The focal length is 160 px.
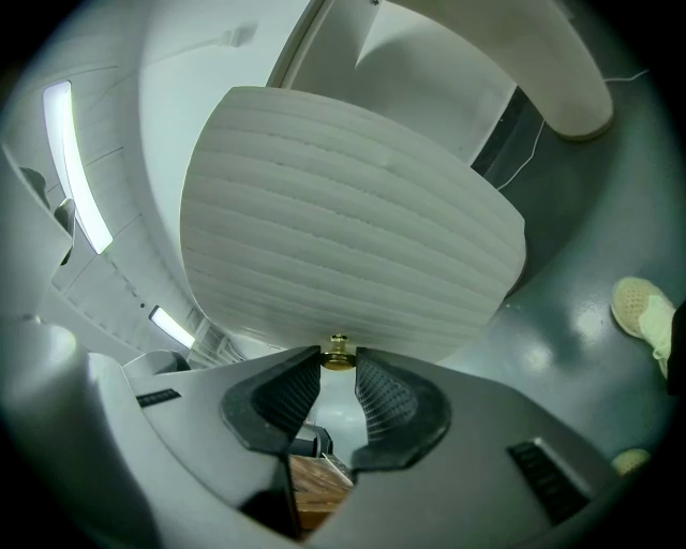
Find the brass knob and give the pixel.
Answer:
[338,353]

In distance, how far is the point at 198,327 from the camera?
2.363m

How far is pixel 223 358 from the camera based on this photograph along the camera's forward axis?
3421 millimetres

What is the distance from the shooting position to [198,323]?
2.415 m
